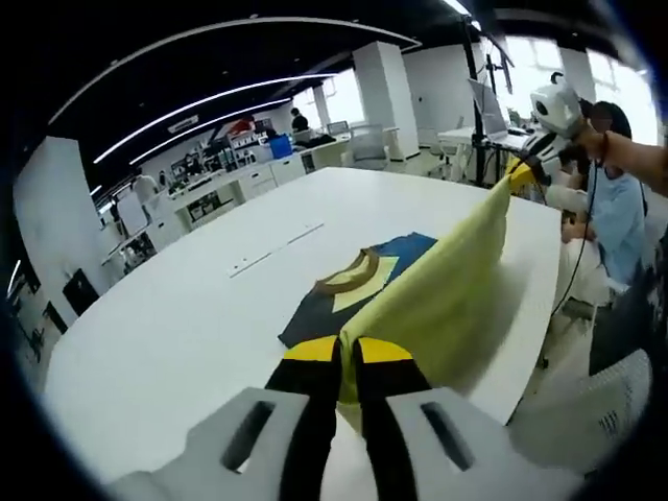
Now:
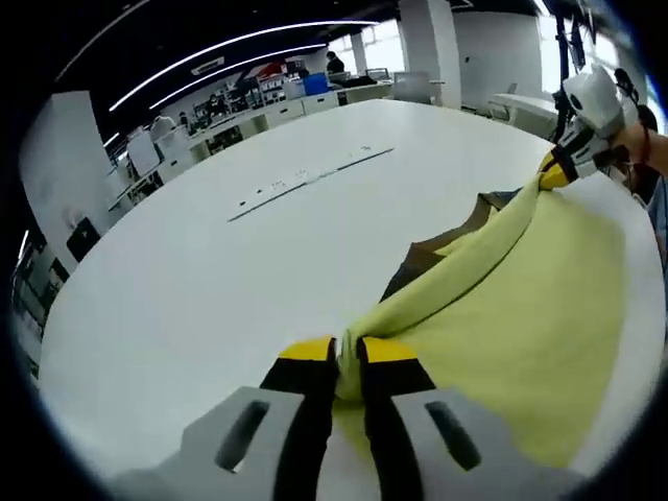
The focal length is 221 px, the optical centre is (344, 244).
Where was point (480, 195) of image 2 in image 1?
[360, 249]
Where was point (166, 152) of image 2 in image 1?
[153, 215]
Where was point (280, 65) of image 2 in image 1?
[248, 122]
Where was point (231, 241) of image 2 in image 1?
[232, 287]
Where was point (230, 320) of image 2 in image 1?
[237, 320]
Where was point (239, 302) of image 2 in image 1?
[241, 312]
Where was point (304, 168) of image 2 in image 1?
[269, 242]
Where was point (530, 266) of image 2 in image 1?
[374, 282]
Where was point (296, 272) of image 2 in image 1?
[266, 298]
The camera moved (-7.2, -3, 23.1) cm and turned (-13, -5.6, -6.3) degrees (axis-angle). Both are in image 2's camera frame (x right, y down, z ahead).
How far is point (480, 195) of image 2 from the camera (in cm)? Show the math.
Match in image 1: (360, 249)
Lens distortion: too large to triangulate
Estimated depth ≈ 21.1 cm
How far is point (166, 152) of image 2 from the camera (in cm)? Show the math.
Match in image 1: (153, 215)
Lens distortion: too large to triangulate
Estimated depth ≈ 142.6 cm
